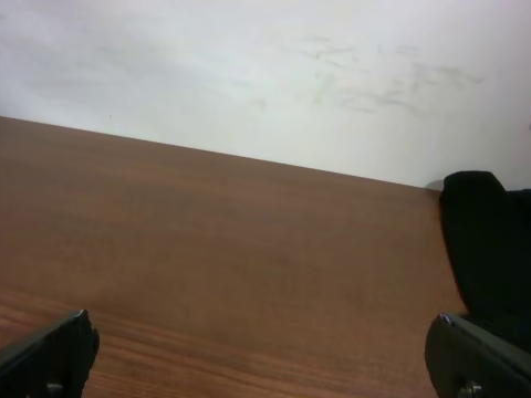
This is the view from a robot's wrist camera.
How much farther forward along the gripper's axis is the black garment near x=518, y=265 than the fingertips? 27.7 centimetres
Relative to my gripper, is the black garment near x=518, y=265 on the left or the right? right
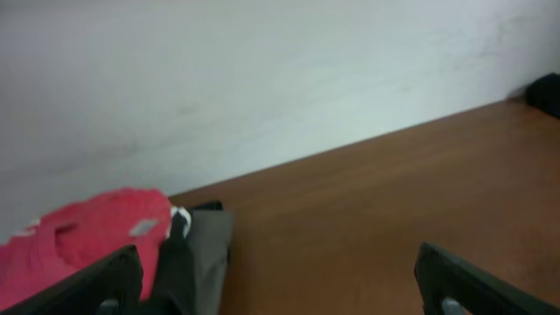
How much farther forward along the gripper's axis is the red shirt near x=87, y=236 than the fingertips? 16.9 centimetres
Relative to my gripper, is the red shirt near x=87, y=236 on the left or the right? left
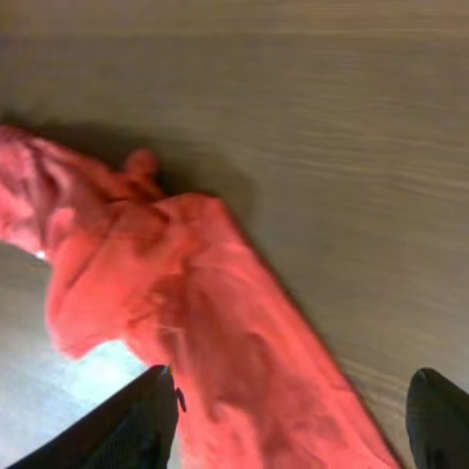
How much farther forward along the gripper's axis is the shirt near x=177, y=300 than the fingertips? 22.6 centimetres
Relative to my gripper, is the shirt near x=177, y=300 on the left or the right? left
